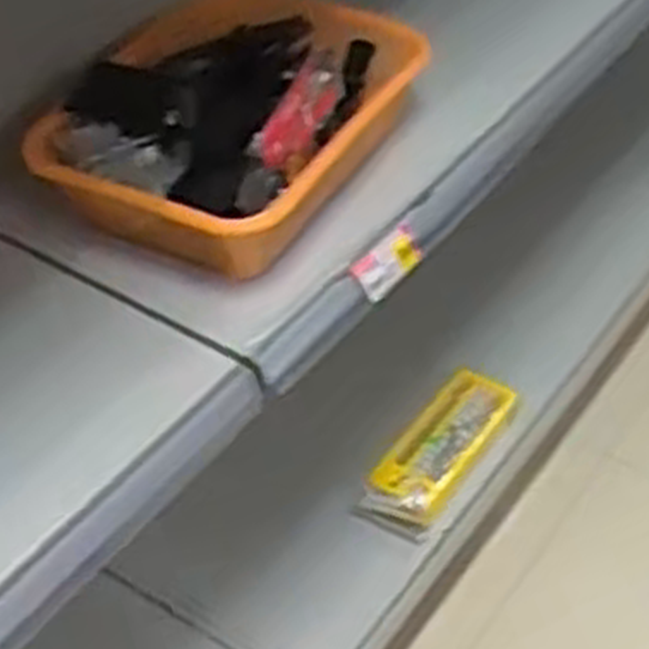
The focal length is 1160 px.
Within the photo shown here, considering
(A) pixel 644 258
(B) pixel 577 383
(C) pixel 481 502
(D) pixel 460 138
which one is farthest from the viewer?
(A) pixel 644 258

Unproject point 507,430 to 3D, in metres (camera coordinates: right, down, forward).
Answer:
(0.279, 0.161, 1.758)

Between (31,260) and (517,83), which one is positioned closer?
(31,260)

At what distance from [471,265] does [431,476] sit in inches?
18.61

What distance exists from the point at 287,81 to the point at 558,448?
0.957 metres

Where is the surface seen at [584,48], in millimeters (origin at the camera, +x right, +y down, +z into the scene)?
(309, -327, 1383)

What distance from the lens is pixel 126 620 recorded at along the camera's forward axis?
5.116ft

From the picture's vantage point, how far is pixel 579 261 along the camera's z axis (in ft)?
6.755

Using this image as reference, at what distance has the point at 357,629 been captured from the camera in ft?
5.231

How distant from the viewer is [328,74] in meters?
1.195

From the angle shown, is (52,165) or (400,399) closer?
(52,165)

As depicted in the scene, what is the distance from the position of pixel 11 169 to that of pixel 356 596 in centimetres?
77.9

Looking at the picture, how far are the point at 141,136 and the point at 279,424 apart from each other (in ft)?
3.126

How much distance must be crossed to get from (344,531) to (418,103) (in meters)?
0.721

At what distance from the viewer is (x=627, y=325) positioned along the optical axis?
1.967 m

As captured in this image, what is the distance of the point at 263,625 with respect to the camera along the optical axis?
1597mm

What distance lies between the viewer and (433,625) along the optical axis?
5.805ft

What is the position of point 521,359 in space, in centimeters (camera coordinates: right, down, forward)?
(35.7, 6.4, 209.8)

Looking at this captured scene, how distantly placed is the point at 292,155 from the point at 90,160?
196 mm

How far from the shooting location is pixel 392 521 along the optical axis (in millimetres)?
1689

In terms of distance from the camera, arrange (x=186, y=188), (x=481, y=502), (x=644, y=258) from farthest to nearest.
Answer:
1. (x=644, y=258)
2. (x=481, y=502)
3. (x=186, y=188)

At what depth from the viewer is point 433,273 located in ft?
6.650
